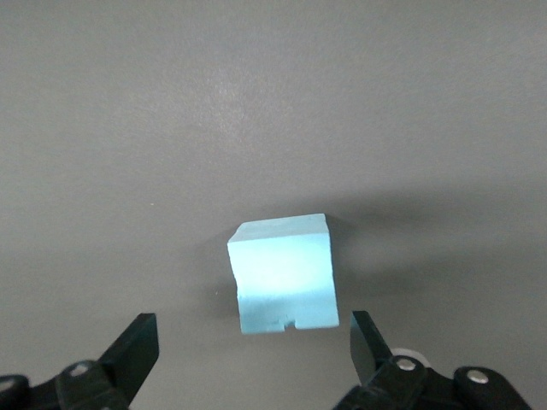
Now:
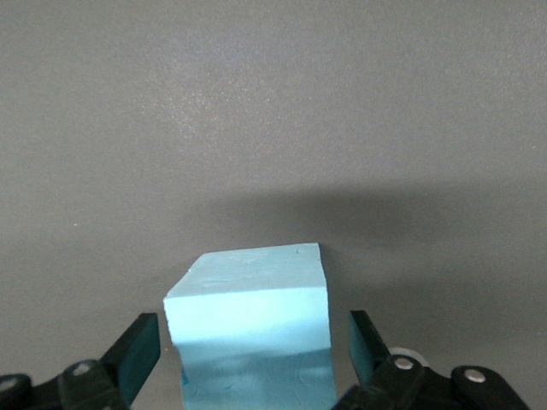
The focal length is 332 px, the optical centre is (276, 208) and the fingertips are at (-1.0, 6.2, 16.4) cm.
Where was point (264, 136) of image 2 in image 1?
[285, 139]
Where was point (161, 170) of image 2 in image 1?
[213, 164]
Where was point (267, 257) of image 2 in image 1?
[289, 222]
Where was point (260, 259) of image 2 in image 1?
[284, 223]
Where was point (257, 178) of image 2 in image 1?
[280, 168]
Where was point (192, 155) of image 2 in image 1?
[235, 153]
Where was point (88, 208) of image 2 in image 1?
[161, 192]
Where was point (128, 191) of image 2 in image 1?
[190, 179]
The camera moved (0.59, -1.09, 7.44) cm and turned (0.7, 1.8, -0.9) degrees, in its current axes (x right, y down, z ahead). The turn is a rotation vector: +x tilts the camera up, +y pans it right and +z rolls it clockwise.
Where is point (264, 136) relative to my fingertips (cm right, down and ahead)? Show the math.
Same point in image 1: (285, 139)
Lens distortion: small
Corrected for the turn = (285, 139) rotated by (-0.7, -1.8, 0.9) degrees = (276, 143)
Shift in x = 276 - 264 = 12 px
Pixels from centre = 276 - 276 = 0 px
Depth = (focal length * move right - pixels from centre * move ahead) / shift = (332 * 0.59 - 0 * 7.44) / 12 = (195.88 - 0) / 12 = 195.88 / 12 = 16.3 cm
Right of the camera = (x - centre x) * depth / focal length = (264 - 276) * 16.3 / 332 = -0.6 cm
Down from the camera = (y - centre y) * depth / focal length = (136 - 208) * 16.3 / 332 = -3.5 cm
From the fingertips = (right, down, depth) - fingertips = (-0.6, -3.5, 16.3) - (-1.0, 6.2, 16.4) = (0.4, -9.7, -0.1) cm
Would the fingertips close on that exact spot? no
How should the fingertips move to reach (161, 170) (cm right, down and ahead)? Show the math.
Same point in image 1: (213, 164)
Lens distortion: small
Corrected for the turn = (213, 164) rotated by (-0.7, -1.8, 0.9) degrees = (203, 167)
Shift in x = 203 - 161 = 42 px
Pixels from centre = 203 - 276 = -73 px
Depth = (focal length * move right - pixels from centre * move ahead) / shift = (332 * 0.59 - (-73) * 7.44) / 42 = (195.88 - (-543.12)) / 42 = 739 / 42 = 17.6 cm
Right of the camera = (x - centre x) * depth / focal length = (161 - 276) * 17.6 / 332 = -6.1 cm
Down from the camera = (y - centre y) * depth / focal length = (170 - 208) * 17.6 / 332 = -2.0 cm
From the fingertips = (right, down, depth) - fingertips = (-6.1, -2.0, 17.6) - (-1.0, 6.2, 16.4) = (-5.1, -8.2, 1.2) cm
Would the fingertips close on that exact spot? no
